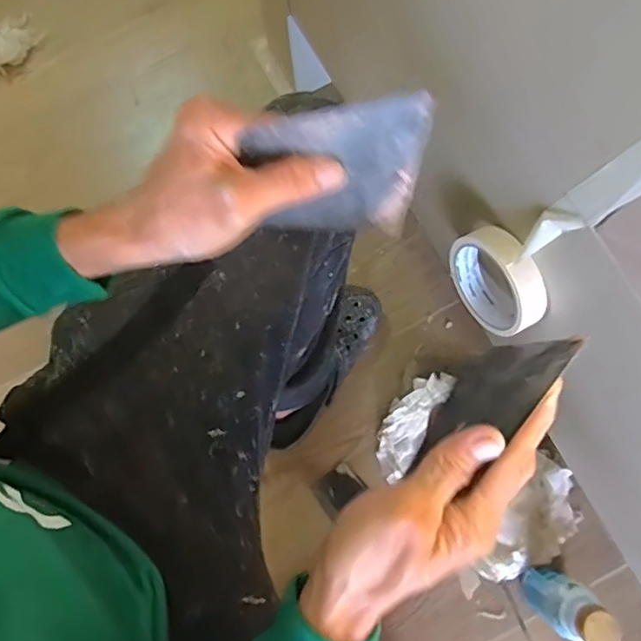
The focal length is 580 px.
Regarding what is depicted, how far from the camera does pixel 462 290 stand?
1.791ft

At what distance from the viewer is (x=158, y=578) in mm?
417

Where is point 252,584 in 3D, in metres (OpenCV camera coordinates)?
(-0.050, 0.193, 0.435)

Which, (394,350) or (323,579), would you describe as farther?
(394,350)

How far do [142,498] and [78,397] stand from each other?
90 millimetres

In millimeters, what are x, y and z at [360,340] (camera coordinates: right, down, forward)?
(55, 28, 818)

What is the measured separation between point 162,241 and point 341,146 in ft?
0.354

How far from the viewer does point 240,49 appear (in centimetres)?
99.1

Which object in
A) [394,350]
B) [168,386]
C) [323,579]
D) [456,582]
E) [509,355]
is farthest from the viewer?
[394,350]

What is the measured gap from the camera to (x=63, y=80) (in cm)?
98.0

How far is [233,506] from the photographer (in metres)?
0.452

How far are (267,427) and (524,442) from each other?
9.19 inches

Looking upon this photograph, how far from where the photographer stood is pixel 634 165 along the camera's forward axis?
308mm

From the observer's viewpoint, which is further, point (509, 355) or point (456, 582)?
point (456, 582)

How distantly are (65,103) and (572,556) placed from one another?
3.477 ft

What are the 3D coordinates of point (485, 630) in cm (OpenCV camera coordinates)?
(20.7, 38.9, 75.8)

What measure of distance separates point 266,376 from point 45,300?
177mm

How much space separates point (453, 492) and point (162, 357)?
244 millimetres

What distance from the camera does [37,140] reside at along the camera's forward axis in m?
1.013

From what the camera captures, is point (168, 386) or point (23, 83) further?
point (23, 83)

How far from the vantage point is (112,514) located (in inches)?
16.86

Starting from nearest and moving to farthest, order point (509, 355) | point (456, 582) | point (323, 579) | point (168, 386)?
point (323, 579)
point (509, 355)
point (168, 386)
point (456, 582)

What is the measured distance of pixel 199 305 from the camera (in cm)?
43.3
